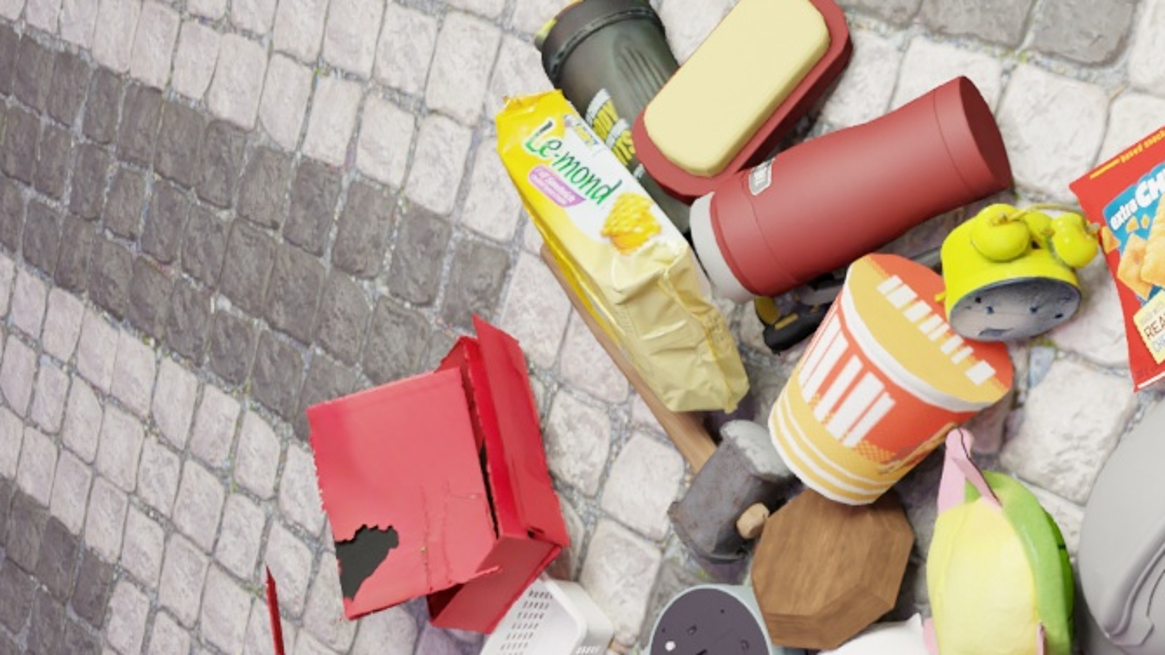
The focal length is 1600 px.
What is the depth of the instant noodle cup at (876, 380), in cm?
103.2
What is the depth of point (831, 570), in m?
1.07
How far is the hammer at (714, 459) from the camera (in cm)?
120.8
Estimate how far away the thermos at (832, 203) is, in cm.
104.3
